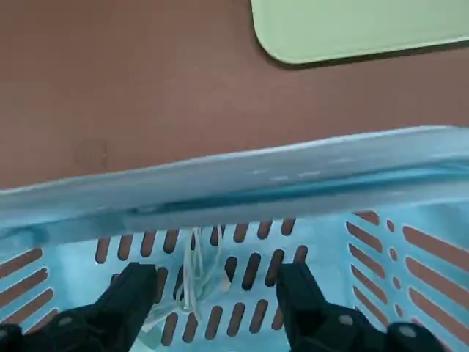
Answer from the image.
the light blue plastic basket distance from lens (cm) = 18.2
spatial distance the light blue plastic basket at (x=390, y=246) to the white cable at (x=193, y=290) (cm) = 17.0
